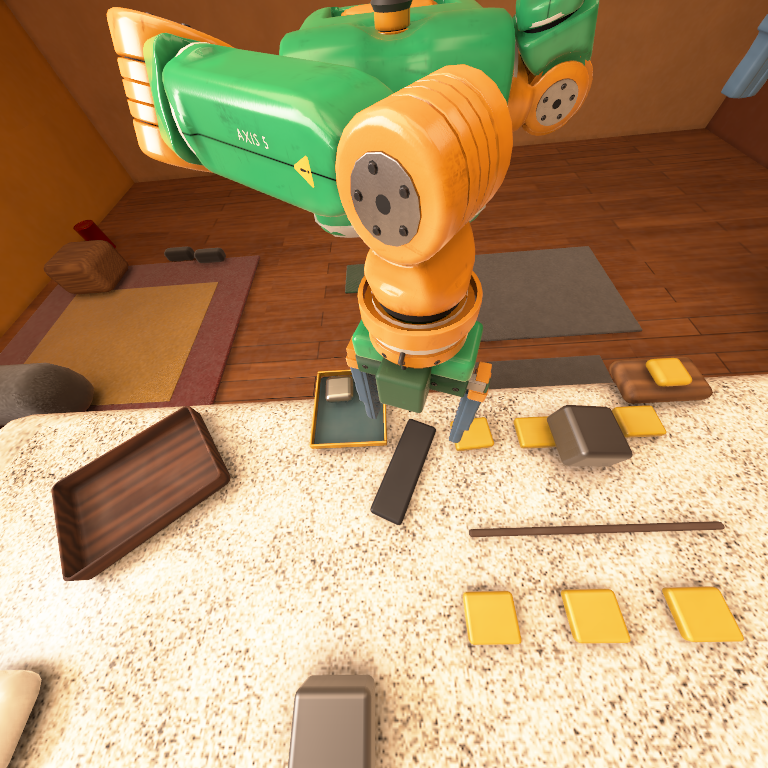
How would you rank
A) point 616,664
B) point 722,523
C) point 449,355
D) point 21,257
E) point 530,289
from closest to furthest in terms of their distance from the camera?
point 449,355
point 616,664
point 722,523
point 530,289
point 21,257

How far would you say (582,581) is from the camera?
1.207 feet

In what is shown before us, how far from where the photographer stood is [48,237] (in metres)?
2.388

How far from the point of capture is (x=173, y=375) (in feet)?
5.675

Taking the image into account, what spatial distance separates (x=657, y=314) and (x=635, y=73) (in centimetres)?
255.4

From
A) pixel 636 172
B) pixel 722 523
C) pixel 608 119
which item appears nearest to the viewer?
pixel 722 523

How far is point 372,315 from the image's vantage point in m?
0.156

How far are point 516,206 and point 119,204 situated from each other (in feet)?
12.709

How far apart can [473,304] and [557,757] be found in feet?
1.509

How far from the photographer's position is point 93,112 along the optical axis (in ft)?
8.962

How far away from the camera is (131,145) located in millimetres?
2950

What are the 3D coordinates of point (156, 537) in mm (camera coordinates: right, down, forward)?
(-336, 227, 431)

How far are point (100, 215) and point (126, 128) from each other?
88.3 cm

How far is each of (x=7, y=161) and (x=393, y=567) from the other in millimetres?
3805

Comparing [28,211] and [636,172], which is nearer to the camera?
[28,211]

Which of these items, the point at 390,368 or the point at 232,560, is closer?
the point at 390,368

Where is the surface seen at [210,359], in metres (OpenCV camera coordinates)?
(-1.058, -0.149, 1.781)

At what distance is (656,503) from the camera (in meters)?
0.407

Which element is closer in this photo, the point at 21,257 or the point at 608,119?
the point at 21,257

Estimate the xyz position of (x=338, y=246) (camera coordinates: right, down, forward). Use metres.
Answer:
(-0.365, -1.102, 2.341)

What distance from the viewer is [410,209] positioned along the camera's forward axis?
100mm

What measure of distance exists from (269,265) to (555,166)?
2.790 m

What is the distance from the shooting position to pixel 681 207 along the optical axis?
228.1 centimetres
